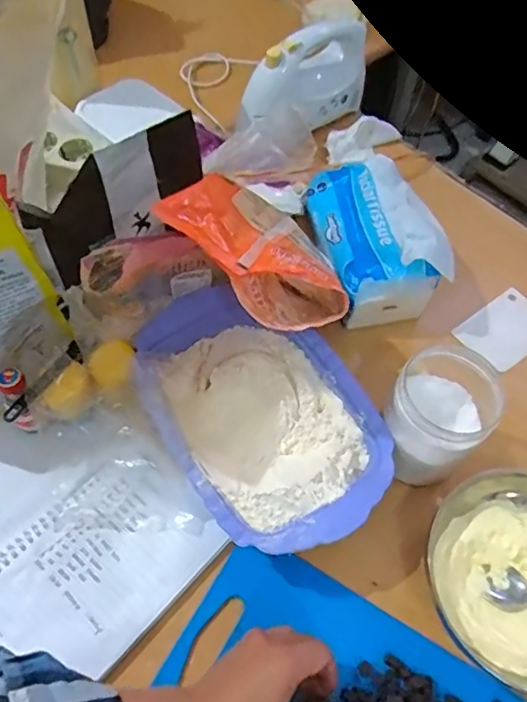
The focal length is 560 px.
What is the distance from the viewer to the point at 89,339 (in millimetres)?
525

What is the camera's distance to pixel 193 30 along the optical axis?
944 mm

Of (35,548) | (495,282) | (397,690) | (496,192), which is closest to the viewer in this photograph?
(397,690)

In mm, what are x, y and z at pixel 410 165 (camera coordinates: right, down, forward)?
(203, -257, 779)

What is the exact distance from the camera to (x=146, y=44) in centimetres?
94.1

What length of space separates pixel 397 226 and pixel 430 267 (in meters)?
0.06

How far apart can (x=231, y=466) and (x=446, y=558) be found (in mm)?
203

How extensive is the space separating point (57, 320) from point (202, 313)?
0.14 meters

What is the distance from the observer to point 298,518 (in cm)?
47.7

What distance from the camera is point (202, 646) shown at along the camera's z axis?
0.48 metres

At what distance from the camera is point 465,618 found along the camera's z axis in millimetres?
465

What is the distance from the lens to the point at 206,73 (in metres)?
0.89

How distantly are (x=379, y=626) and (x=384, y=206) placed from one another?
41.8 centimetres

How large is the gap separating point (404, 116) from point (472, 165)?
0.68 m

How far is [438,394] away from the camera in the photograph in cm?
54.0

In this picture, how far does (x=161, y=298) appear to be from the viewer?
0.56 meters

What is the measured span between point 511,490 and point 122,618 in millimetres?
362

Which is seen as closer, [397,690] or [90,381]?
[397,690]

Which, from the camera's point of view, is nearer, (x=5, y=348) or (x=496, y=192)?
(x=5, y=348)

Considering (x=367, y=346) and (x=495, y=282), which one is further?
(x=495, y=282)

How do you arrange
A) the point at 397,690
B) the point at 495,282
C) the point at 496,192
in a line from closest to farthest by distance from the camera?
1. the point at 397,690
2. the point at 495,282
3. the point at 496,192

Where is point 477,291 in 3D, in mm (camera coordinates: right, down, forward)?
(276, -77, 724)

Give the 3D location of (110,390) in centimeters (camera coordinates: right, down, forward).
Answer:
(-14.5, 3.7, 53.0)
